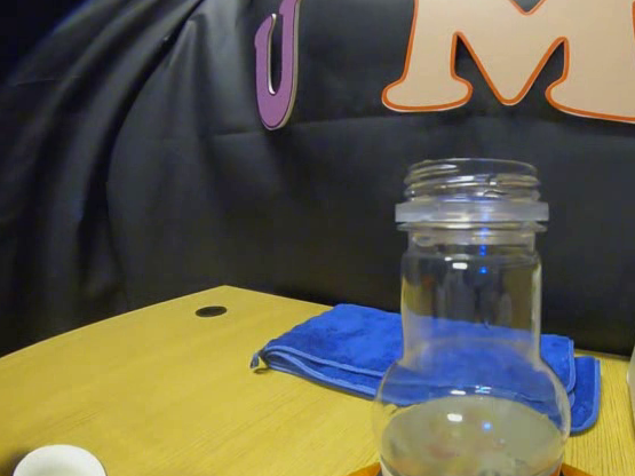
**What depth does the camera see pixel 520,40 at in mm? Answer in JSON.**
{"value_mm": 371}

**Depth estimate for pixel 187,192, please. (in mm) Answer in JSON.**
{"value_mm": 872}

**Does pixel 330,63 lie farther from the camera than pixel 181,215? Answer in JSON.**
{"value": false}

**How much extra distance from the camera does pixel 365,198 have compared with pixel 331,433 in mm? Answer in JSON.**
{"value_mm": 283}

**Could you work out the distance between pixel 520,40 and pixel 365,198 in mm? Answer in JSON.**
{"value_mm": 339}

